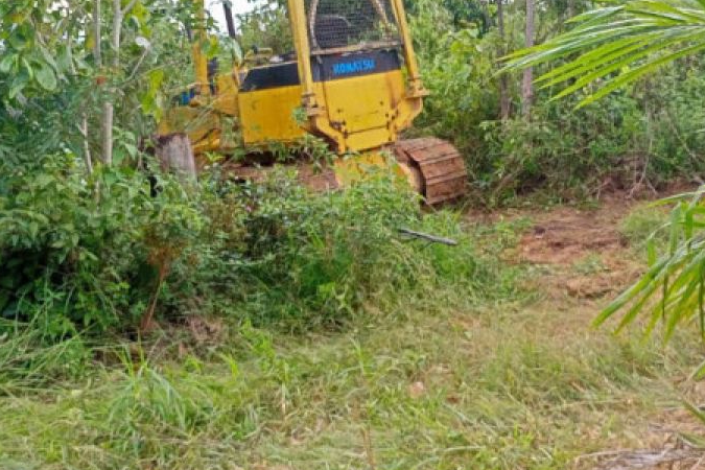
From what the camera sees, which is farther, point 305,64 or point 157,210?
point 305,64

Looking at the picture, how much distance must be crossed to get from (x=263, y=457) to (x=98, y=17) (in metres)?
2.46

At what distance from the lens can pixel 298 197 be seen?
5.47 meters

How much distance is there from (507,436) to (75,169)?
7.73ft

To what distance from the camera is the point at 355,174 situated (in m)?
6.49

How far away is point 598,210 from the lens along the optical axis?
7926 millimetres

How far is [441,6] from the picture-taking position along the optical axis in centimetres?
1135

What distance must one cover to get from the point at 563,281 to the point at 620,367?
1.80 m

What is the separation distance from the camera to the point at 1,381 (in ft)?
14.0

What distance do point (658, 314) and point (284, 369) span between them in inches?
79.8

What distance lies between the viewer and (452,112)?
9.09 meters

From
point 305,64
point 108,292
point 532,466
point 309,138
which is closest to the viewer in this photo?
point 532,466

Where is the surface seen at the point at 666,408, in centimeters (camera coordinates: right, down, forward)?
(116, 64, 363)

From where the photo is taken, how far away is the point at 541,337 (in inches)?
177

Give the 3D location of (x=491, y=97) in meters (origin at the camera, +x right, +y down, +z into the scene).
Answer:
(1.26, -1.24, 9.15)

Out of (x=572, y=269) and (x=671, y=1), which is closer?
(x=671, y=1)

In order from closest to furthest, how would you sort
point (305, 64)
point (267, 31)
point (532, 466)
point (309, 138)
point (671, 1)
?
1. point (671, 1)
2. point (532, 466)
3. point (309, 138)
4. point (305, 64)
5. point (267, 31)

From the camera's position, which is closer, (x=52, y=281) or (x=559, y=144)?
(x=52, y=281)

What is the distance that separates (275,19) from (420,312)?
5.24 m

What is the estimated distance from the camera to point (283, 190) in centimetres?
554

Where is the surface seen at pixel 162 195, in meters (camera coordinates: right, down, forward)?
(-0.90, -0.18, 4.90)

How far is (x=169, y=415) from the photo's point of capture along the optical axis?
12.2 feet

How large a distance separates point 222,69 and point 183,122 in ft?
2.56
